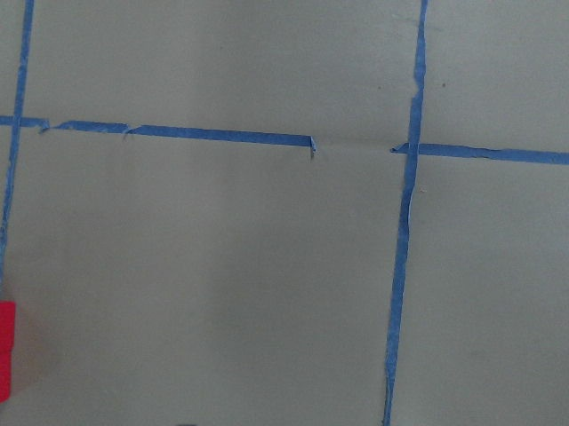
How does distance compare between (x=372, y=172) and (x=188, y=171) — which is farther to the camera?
(x=188, y=171)

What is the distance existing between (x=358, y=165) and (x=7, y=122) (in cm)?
36.2

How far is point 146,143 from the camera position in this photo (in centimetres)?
40.1

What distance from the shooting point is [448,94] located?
0.36 m

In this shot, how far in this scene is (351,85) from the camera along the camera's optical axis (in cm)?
37.2

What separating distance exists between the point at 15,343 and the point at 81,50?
0.999ft

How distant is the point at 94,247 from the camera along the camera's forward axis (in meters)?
0.41

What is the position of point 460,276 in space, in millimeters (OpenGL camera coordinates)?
(150, -56, -352)

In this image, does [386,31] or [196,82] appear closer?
[386,31]

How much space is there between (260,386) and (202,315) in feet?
0.27

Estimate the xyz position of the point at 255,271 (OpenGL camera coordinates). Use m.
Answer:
(-0.028, -0.055, -0.380)

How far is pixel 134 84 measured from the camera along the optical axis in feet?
1.33

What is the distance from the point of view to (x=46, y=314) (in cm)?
41.0

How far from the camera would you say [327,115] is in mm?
375

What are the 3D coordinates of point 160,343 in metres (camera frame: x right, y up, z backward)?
(-0.119, -0.125, -0.391)

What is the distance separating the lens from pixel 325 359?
36.7cm

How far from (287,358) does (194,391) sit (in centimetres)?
9.5

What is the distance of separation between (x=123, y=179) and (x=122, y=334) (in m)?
0.15

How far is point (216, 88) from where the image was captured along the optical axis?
39.2 cm

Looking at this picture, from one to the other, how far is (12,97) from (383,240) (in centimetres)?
40.2
